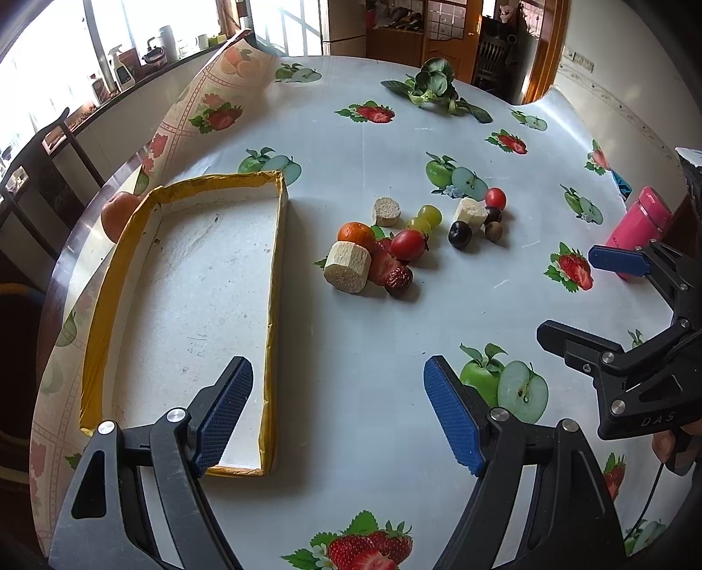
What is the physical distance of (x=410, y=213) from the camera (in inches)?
11.56

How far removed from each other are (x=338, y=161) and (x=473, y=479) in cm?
37.3

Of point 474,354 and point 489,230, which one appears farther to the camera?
point 489,230

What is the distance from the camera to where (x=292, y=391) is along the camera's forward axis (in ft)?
0.649

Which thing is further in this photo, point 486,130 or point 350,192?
point 486,130

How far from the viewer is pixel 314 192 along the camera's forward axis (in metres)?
0.310

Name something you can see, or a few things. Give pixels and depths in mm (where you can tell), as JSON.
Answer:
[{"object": "pink bottle", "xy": [639, 226]}, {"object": "shallow yellow-edged tray", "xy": [184, 281], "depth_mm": 253}]

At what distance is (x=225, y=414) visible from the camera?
8.5 cm

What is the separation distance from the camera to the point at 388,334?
22.1 centimetres

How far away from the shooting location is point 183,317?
0.764 ft

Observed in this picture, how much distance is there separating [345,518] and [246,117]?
52.6 centimetres

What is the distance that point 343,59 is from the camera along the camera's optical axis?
1.344 ft

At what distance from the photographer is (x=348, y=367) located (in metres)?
0.208

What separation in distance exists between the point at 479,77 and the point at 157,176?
324.5 centimetres

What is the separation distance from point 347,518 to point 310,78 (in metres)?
0.622

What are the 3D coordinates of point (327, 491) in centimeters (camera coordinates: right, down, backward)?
(-0.7, 14.7, -15.5)

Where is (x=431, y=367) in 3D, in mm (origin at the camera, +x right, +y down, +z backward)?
(41, 35, -111)
